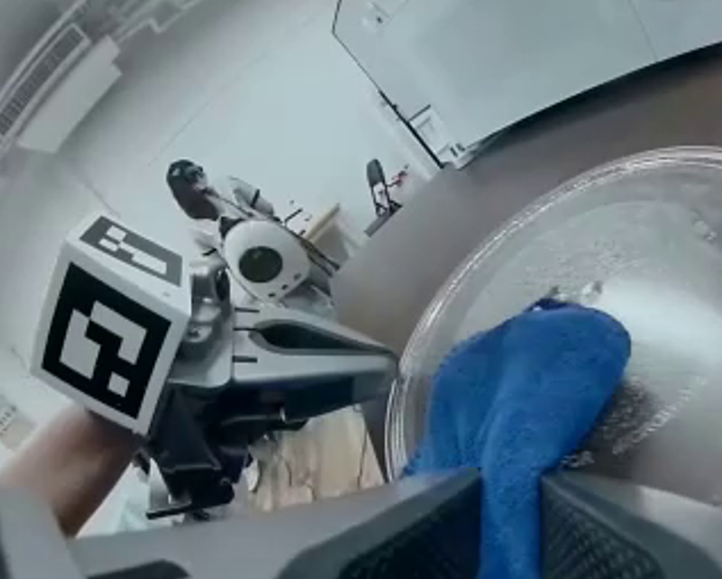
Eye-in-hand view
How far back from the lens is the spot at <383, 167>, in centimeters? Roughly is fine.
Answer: 320
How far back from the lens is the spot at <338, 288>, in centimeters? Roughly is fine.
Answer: 59
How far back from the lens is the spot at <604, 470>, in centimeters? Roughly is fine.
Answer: 9
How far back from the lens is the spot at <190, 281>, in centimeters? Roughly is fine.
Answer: 20
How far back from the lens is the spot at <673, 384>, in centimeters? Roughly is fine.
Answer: 8
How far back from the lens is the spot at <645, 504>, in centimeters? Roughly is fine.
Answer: 5
